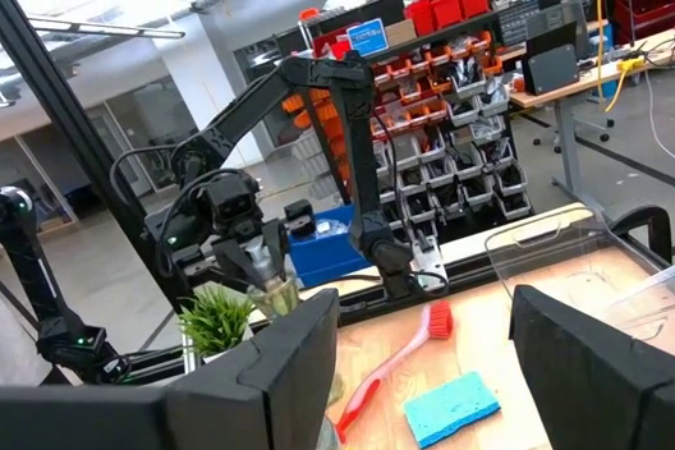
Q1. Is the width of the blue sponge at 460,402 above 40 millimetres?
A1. Yes

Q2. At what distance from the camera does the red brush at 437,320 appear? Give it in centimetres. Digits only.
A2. 62.7

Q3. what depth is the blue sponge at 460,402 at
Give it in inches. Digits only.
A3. 19.2

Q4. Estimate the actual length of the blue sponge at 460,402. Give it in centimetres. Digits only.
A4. 10.2

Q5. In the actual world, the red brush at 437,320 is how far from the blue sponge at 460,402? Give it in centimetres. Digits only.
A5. 15.5

